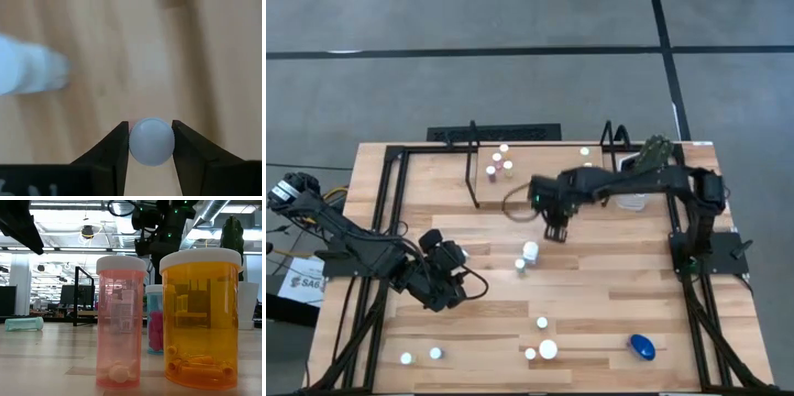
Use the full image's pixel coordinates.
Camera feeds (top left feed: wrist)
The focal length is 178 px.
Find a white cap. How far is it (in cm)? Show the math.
Location: (151, 142)
Edges: (151, 117), (151, 165)
Span in pixels = 165 - 117 = 48 px
Physical span: about 2.5 cm
Depth = focal length * physical span / span in pixels = 178 * 2.5 / 48 = 9.3 cm
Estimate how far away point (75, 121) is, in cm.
20.3
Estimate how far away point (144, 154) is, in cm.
9.2
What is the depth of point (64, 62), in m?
0.19
